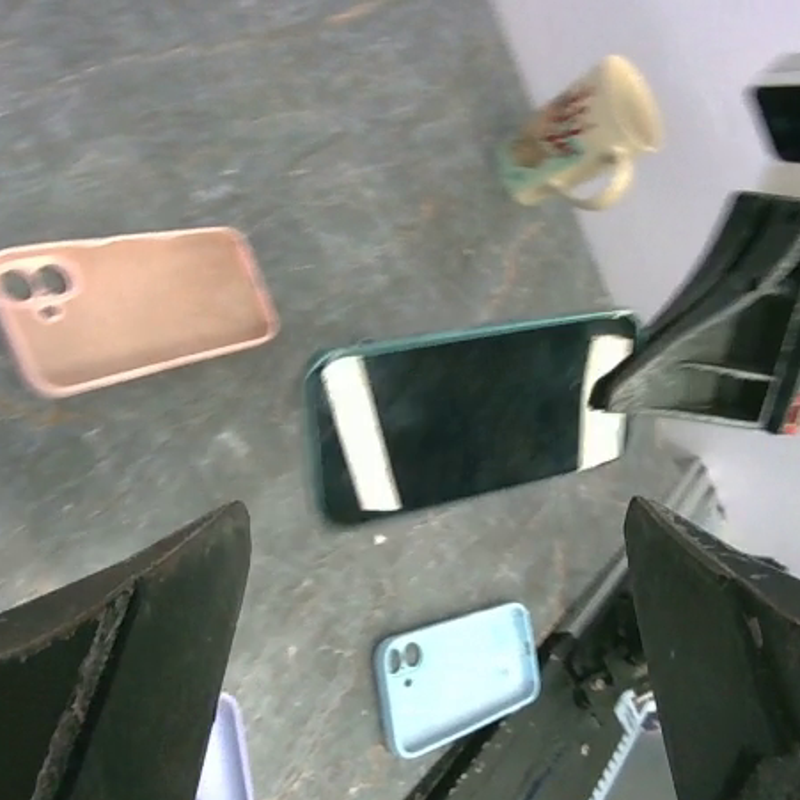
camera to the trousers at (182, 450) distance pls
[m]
Trousers not visible
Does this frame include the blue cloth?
No
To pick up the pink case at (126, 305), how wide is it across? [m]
About 0.080m
